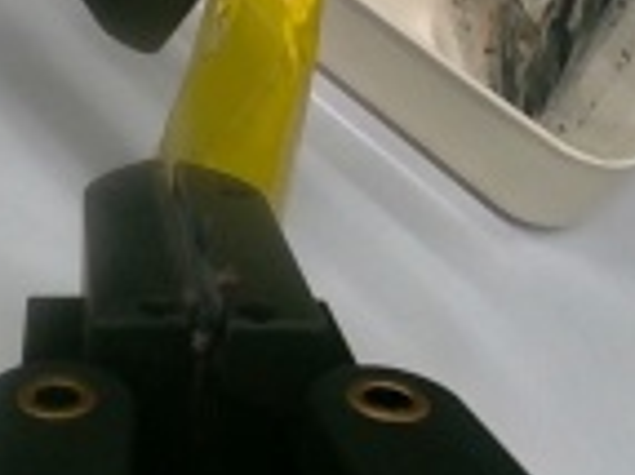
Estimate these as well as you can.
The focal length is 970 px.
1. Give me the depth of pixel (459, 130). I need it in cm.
36.4 cm
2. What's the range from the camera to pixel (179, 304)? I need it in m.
0.084 m
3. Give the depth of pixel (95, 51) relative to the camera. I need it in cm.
37.8 cm
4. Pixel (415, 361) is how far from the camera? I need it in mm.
337 mm
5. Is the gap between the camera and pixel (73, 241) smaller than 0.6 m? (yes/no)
yes
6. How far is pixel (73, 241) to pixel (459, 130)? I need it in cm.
14.2 cm
